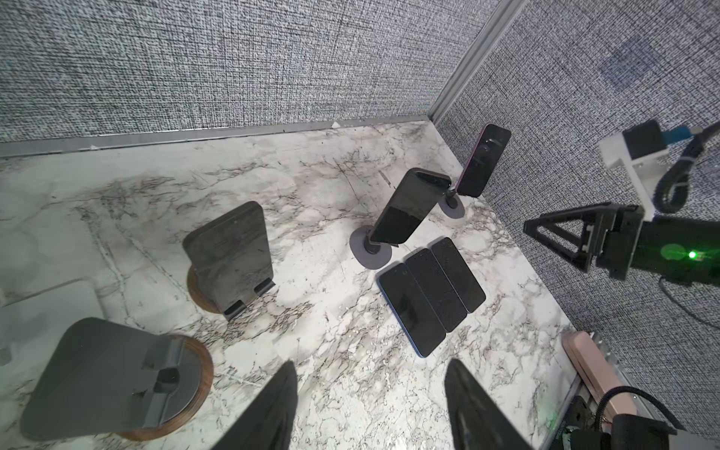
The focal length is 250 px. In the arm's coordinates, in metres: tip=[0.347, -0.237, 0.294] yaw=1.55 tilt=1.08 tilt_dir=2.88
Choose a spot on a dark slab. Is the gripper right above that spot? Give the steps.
Dark slab: at (229, 254)
Where the gripper would land: (275, 394)
Gap right in the image ≈ -0.078 m
Gap up in the image ≈ 0.107 m
Image right, in the arm's axes = (cos(yaw), sin(yaw)) = (cos(1.55), sin(1.55)) = (0.021, 1.000)
Image up, in the arm's axes = (-sin(yaw), cos(yaw)) = (-1.000, 0.021)
Move = gap right · image right + gap up · image up = -0.078 · (0.021, 1.000) + 0.107 · (-1.000, 0.021) = (-0.109, -0.076) m
Goal = tip + move = (0.347, -0.237) + (-0.109, -0.076) = (0.238, -0.313) m
Length of the move = √((-0.109)² + (-0.076)²) = 0.133 m
Lined up (within 0.02 m)? 0.133 ≥ 0.02, so no
